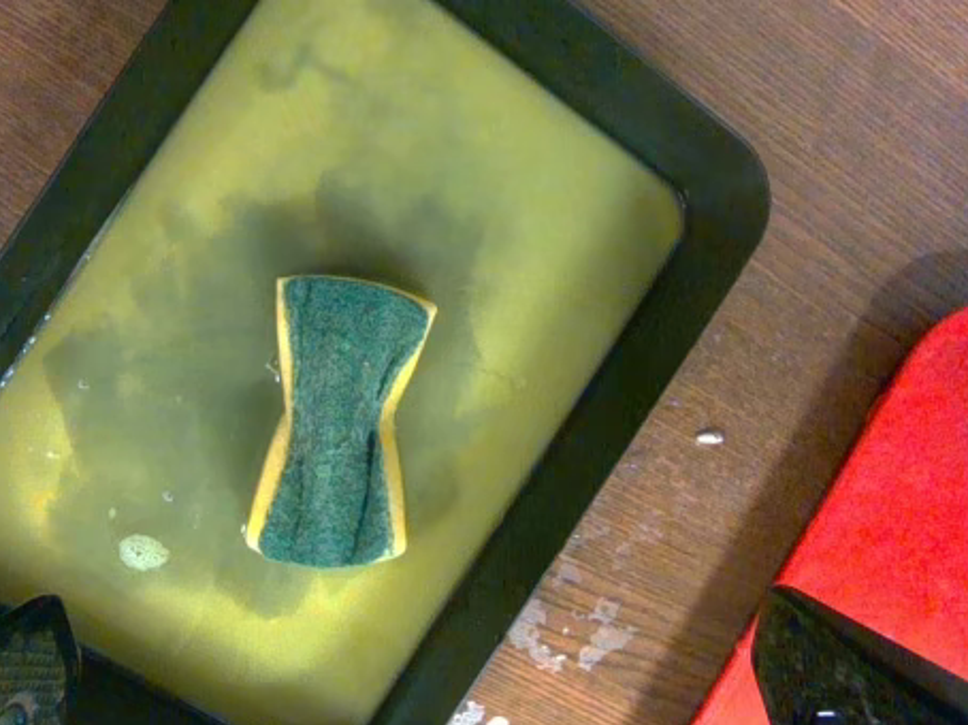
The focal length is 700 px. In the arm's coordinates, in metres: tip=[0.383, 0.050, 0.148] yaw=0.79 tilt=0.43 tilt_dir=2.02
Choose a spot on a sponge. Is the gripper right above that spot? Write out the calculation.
Sponge: pixel (325, 523)
Spot straight below the gripper: (355, 473)
Error right in the image ≈ -0.010 m
Error up in the image ≈ -0.016 m
Image right, in the arm's axes = (cos(yaw), sin(yaw)) = (cos(0.79), sin(0.79)) = (0.704, 0.710)
Image up, in the arm's axes = (-sin(yaw), cos(yaw)) = (-0.710, 0.704)
Move = error right × image right + error up × image up = -0.010 × (0.704, 0.710) + (-0.016) × (-0.710, 0.704) = (0.004, -0.018) m
Goal = tip + move = (0.383, 0.050) + (0.004, -0.018) = (0.387, 0.032) m
Distance to move = √(0.004² + (-0.018)²) = 0.018 m
Lined up (within 0.02 m)? 0.018 < 0.02, so yes
